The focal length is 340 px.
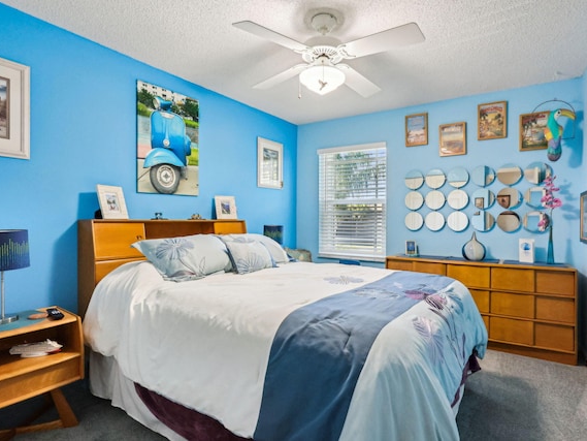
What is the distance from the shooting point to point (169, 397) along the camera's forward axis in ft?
5.69

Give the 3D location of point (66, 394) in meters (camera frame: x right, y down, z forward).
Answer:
(-1.56, 1.20, 2.38)

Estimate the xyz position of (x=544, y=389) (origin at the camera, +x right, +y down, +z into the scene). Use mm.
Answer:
(1825, 1231, 2366)

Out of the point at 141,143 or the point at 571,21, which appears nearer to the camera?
the point at 571,21

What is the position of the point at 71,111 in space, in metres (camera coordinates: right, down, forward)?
(-1.64, -0.81, 2.56)

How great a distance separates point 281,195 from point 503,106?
2.81 metres

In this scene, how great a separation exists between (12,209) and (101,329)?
1.00m

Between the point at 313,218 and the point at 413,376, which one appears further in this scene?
the point at 313,218

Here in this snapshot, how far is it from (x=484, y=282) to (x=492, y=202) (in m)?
0.90

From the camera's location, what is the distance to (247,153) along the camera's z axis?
4080mm

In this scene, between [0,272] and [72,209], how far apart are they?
2.15ft

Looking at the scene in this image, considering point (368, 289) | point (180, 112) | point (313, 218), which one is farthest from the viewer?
point (313, 218)

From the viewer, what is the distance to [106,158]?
9.11 ft

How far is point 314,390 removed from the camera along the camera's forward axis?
128 cm

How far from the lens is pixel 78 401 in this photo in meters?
2.29

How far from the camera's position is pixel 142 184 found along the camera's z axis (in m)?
3.02

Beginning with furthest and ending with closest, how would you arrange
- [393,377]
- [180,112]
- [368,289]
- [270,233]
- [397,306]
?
[270,233], [180,112], [368,289], [397,306], [393,377]

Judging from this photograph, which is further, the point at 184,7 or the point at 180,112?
the point at 180,112

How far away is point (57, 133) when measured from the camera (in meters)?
2.48

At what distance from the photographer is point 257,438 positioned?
4.45 feet

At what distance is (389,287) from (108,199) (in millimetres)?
2217

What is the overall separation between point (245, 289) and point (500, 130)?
3195 mm

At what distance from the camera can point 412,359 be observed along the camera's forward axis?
124 cm
